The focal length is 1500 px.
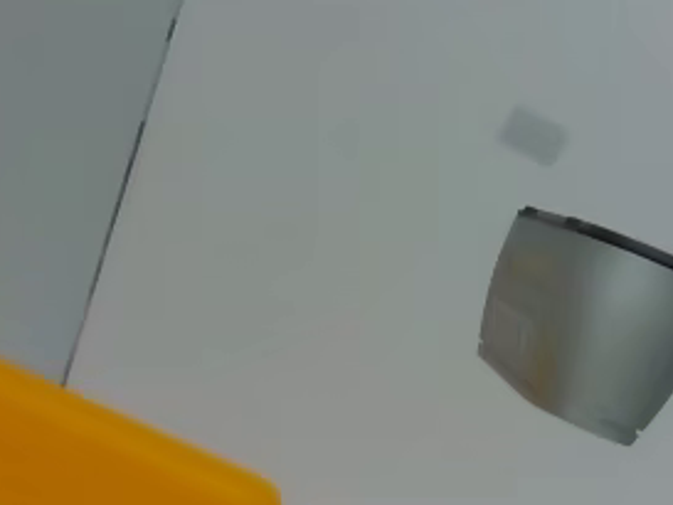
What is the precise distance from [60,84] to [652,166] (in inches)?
11.35

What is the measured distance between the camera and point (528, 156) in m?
0.762

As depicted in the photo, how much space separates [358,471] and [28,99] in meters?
0.264

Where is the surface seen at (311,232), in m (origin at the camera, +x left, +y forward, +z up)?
(0.013, 0.792, 0.010)

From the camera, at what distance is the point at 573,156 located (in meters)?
0.757

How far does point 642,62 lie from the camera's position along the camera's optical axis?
0.747 meters

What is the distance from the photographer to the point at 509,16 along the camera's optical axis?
0.761 m

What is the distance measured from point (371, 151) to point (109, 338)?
180 millimetres

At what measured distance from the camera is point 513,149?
0.764 meters

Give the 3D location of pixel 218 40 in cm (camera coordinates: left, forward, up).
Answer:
(6.3, 79.9, 11.4)

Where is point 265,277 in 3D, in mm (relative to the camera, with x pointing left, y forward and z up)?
(38, 800, -13)

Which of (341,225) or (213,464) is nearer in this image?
(213,464)

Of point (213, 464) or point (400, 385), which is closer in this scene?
point (213, 464)

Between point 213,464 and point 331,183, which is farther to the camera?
point 331,183

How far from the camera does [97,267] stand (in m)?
0.819

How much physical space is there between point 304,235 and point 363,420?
0.332 feet

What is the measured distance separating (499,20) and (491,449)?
0.216 m

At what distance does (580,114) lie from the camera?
0.755m

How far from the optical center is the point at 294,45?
78.9 cm

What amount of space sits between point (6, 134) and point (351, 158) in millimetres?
194

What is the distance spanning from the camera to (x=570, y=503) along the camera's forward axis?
766 mm
